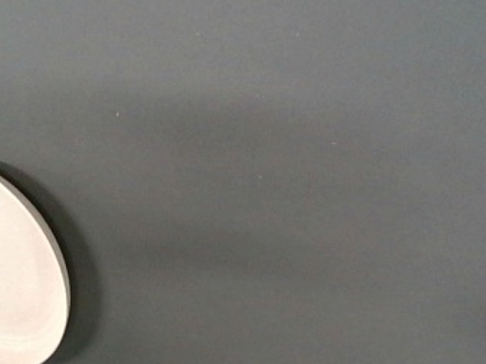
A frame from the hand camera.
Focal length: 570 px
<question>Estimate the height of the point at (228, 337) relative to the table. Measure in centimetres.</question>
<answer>0.0 cm</answer>
